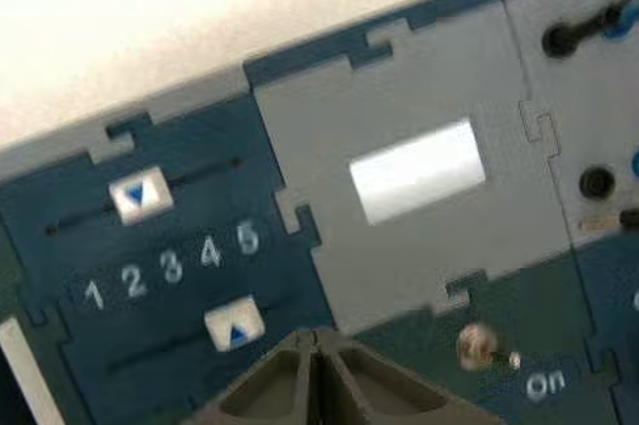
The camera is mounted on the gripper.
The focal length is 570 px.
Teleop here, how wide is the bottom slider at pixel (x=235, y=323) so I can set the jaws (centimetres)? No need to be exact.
around 2 cm
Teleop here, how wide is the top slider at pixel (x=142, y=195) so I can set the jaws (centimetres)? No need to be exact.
around 2 cm
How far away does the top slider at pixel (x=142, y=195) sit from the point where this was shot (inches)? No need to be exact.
around 7 in
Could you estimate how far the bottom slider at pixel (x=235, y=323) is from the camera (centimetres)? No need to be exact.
around 20 cm
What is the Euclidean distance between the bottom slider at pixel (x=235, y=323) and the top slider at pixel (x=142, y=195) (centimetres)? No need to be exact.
around 5 cm
